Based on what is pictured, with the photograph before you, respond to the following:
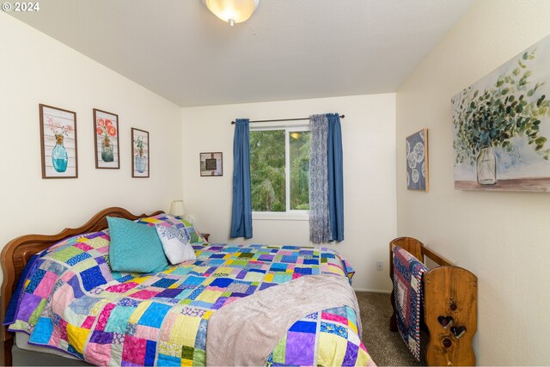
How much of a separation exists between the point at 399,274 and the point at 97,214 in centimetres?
271

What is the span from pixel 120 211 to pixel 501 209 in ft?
9.82

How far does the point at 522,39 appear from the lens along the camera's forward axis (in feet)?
3.77

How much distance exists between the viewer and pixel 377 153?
3035 millimetres

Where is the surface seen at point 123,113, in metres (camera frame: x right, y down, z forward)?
(-1.62, -0.75, 2.48)

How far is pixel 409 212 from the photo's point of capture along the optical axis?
2605 mm

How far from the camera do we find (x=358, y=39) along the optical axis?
1.84 m

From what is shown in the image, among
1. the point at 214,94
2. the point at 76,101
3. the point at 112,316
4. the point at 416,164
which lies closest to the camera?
the point at 112,316

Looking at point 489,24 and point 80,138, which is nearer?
point 489,24

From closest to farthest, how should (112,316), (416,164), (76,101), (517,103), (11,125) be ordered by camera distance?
(517,103)
(112,316)
(11,125)
(76,101)
(416,164)

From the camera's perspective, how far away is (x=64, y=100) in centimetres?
191

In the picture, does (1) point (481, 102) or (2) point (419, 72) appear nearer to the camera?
(1) point (481, 102)

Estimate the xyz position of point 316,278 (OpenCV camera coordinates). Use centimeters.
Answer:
(30, 69, 169)

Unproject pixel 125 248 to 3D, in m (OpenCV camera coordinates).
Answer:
(-1.15, 0.50, 1.79)

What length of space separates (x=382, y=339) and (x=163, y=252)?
2.10 metres

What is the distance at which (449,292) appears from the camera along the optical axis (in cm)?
153

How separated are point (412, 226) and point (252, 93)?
2.44 m

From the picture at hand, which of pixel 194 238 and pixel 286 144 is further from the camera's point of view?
pixel 286 144

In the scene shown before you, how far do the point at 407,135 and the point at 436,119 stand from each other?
64 centimetres

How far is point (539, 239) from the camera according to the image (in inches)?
42.6

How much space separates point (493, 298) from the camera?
1.36m

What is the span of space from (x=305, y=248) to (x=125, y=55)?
8.21 ft

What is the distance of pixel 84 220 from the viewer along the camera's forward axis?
6.77 ft
